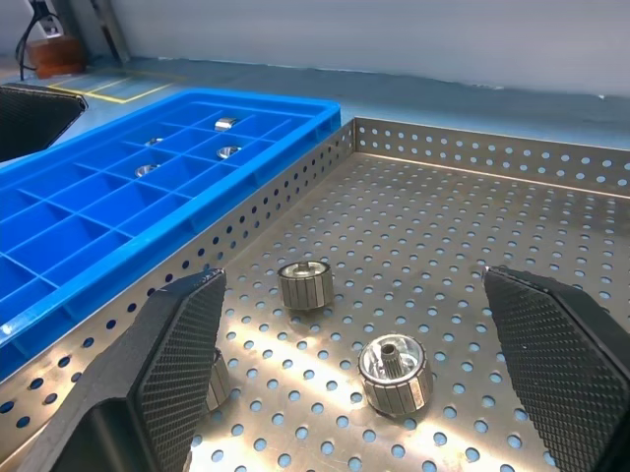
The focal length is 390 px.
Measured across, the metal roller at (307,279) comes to 0.04 m.
